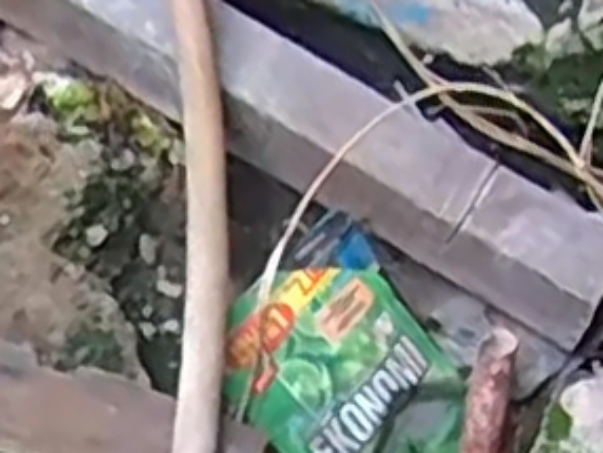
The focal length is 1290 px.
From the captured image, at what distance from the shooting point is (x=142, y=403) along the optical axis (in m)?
0.583

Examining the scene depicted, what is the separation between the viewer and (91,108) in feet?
2.157

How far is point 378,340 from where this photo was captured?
2.075 feet

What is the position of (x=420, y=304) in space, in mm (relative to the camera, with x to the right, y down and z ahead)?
(65, 42, 697)

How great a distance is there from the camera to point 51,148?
60.9 cm

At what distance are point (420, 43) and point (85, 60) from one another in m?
0.170

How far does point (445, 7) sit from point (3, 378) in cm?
28.8

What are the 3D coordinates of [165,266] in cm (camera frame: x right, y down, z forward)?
(-6.6, 2.0, 63.3)

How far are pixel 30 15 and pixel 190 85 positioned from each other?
0.332 ft

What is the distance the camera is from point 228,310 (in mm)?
607

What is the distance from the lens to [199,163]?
0.619 meters

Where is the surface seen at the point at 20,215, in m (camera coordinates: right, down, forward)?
(-0.127, -0.004, 0.597)

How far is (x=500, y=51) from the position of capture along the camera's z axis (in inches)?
25.68

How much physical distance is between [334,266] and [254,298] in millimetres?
45

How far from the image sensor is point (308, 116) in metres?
0.641

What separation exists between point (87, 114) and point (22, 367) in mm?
147

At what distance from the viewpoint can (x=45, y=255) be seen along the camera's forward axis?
59.2cm

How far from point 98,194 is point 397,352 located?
16.4cm
